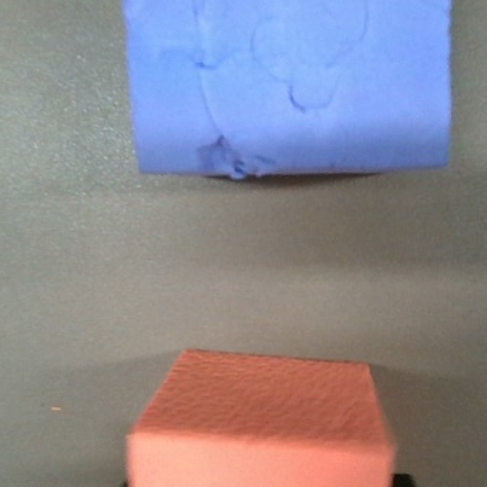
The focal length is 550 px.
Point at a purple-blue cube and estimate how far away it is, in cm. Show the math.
Location: (289, 61)
Edge pixels: (128, 70), (450, 70)
Span in pixels = 450 - 128 = 322 px
Physical span: about 6.1 cm
Depth = focal length * physical span / span in pixels = 550 * 6.1 / 322 = 10.4 cm
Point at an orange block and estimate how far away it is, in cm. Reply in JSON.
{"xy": [259, 439], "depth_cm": 12.5}
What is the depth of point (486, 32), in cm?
15.7
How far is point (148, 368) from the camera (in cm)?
18.0
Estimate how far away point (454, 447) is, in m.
0.19
